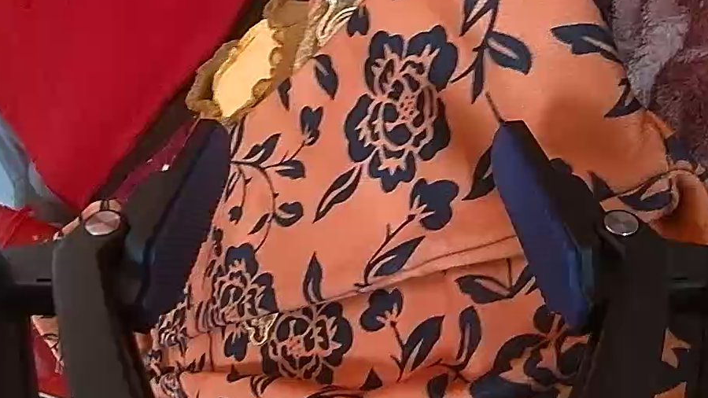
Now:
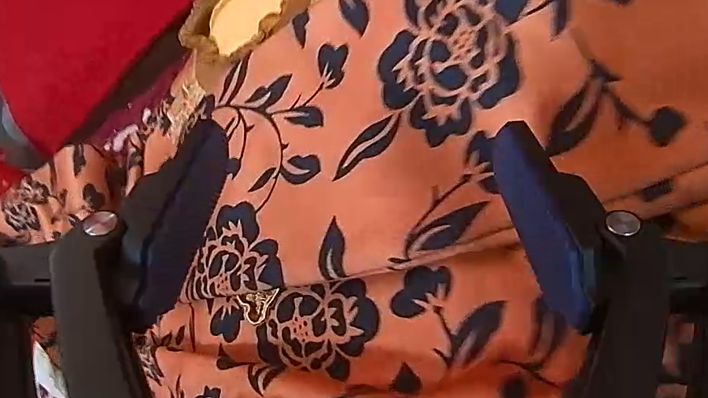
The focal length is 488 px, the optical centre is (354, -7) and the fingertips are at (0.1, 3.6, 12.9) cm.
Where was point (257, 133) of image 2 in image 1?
[254, 184]
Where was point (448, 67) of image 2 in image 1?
[396, 126]
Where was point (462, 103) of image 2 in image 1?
[407, 156]
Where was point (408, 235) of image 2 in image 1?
[367, 265]
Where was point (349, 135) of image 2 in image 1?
[324, 184]
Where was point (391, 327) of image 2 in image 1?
[361, 340]
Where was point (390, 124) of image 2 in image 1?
[354, 174]
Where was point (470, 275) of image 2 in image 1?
[416, 296]
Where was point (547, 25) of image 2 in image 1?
[468, 91]
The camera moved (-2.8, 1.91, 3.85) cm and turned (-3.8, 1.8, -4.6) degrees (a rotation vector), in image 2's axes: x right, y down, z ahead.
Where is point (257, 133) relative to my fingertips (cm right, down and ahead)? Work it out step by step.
Match in image 1: (254, 184)
Lens distortion: too large to triangulate
Depth ≈ 24.0 cm
Right of the camera ≈ -5.0 cm
Down from the camera ≈ 7.2 cm
From the fingertips = (right, down, depth) − fingertips = (-5.0, 7.2, 24.0) − (0.1, 3.6, 12.9) = (-5.1, 3.6, 11.1) cm
Is that point where the fingertips would close? no
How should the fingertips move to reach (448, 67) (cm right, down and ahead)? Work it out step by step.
Match in image 1: (396, 126)
Lens distortion: small
Without the rotation = (396, 126) rotated by (3.8, -1.8, 4.6) degrees = (371, 94)
Disparity in x = 371 − 448 = -77 px
Pixels from centre = 371 − 354 = 17 px
Depth = (focal length × move right − pixels from centre × move ahead) ÷ disparity = (488 × (-2.8) − 17 × 3.85) ÷ (-77) = (-1366.4 − 65.45) ÷ (-77) = -1431.85 ÷ (-77) = 18.6 cm
Right of the camera = (x − centre x) × depth ÷ focal length = (448 − 354) × 18.6 ÷ 488 = 3.6 cm
Down from the camera = (y − centre y) × depth ÷ focal length = (67 − (-7)) × 18.6 ÷ 488 = 2.8 cm
From the fingertips = (right, down, depth) − fingertips = (3.6, 2.8, 18.6) − (0.1, 3.6, 12.9) = (3.5, -0.8, 5.7) cm
Is that point where the fingertips would close? no
